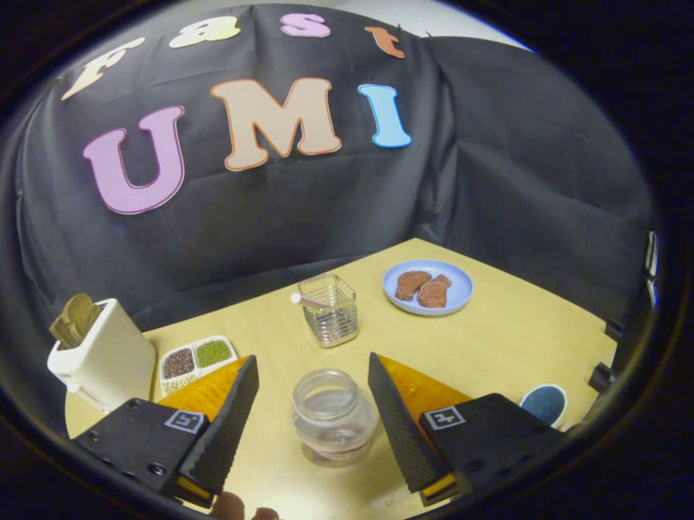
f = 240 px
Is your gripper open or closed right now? It is open.
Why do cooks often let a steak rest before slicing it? Resting helps the meat keep more of its juices when it is cut.
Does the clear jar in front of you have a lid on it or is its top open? The clear jar's top is open, with no lid on it.
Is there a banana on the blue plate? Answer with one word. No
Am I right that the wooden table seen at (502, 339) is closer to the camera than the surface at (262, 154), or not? yes
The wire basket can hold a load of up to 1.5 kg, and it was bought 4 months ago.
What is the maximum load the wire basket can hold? 1.5 kg
